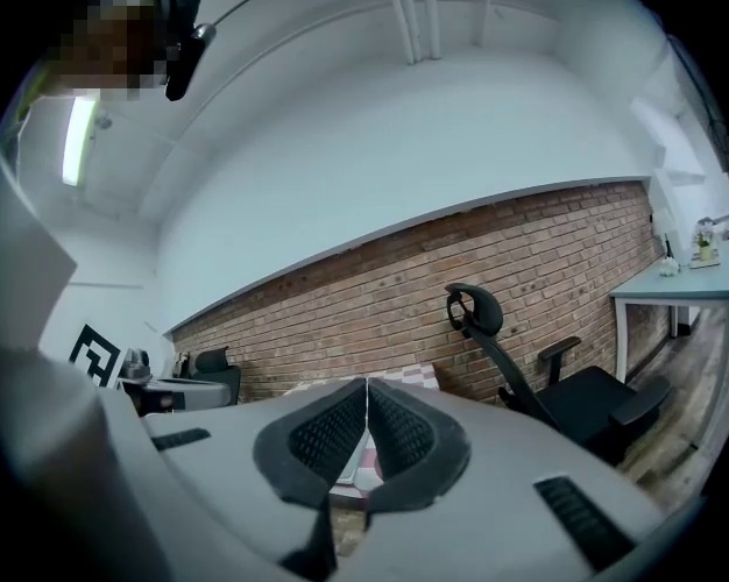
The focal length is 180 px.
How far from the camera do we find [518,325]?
27.84 inches

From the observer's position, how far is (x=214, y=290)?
44.17 inches

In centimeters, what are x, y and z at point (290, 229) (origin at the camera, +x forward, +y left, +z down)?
(92.5, 41.7, -34.5)

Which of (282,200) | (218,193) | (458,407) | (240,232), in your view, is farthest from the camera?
(218,193)

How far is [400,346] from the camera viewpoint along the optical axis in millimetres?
868

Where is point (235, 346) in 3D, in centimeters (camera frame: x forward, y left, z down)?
(121.3, 104.3, 44.7)

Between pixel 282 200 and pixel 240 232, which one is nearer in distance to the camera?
pixel 282 200

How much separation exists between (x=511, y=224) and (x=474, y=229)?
0.218 m

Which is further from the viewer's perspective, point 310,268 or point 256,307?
point 256,307

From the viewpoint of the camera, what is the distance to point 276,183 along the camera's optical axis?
3.204ft

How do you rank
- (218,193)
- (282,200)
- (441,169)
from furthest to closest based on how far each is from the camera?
(218,193)
(282,200)
(441,169)

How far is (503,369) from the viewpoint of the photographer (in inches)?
12.16

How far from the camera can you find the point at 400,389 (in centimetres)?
8.9

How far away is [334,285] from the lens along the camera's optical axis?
3.207 feet

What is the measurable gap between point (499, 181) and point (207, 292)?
2043mm

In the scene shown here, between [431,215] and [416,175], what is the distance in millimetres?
219

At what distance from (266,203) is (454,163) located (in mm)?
1118

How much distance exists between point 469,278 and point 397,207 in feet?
1.598

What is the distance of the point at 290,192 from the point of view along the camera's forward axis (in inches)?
36.98

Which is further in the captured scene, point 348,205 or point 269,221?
point 269,221

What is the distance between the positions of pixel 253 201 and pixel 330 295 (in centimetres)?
86.2

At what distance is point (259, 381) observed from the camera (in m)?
1.135

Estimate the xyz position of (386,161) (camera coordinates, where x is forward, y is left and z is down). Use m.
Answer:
(0.785, -0.110, -0.669)
